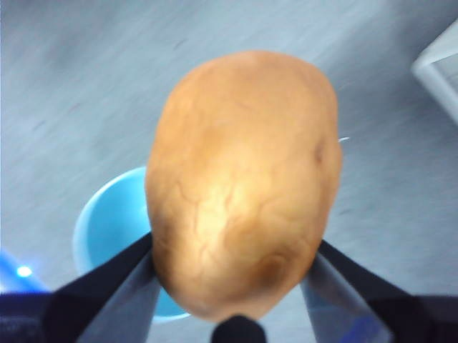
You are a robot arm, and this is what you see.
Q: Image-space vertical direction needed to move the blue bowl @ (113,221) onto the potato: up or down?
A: up
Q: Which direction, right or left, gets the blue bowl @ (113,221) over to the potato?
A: right
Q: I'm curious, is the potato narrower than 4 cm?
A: no
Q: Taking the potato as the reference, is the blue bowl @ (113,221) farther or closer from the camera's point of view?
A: farther
